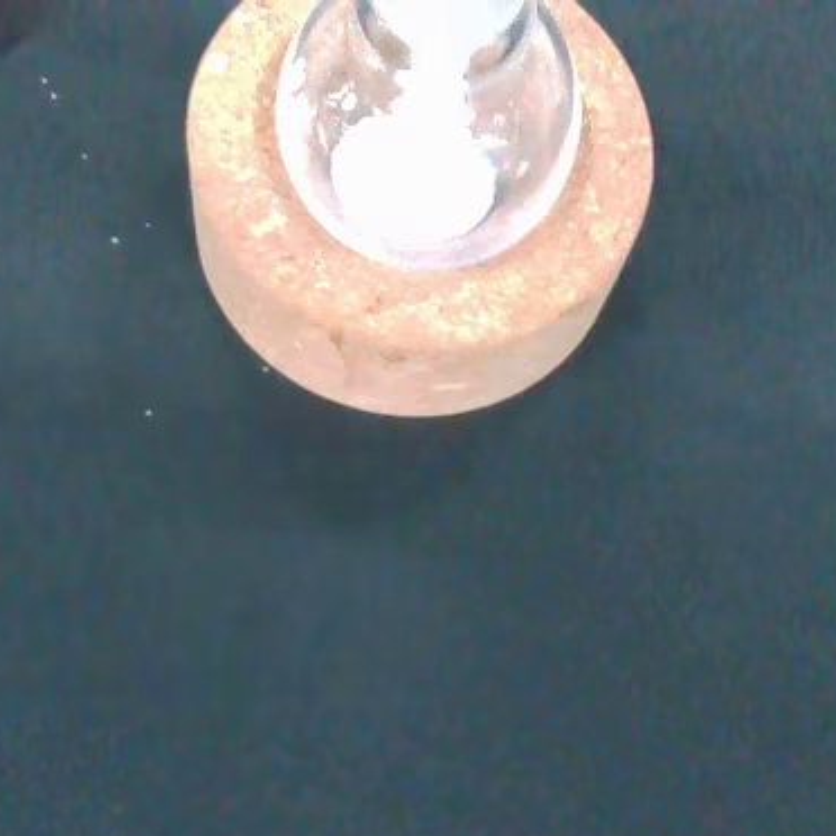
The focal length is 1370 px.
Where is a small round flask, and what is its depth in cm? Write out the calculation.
Pixel: (428, 113)
Endpoints: (277, 135), (578, 135)
Apparent span = 578 - 277 = 301 px
True span ≈ 4.9 cm
Distance from the camera = focal length * true span / apparent span = 1370 * 4.9 / 301 = 22.3 cm
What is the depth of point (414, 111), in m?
0.215
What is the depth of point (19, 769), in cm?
22.0
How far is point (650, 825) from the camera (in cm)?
22.9
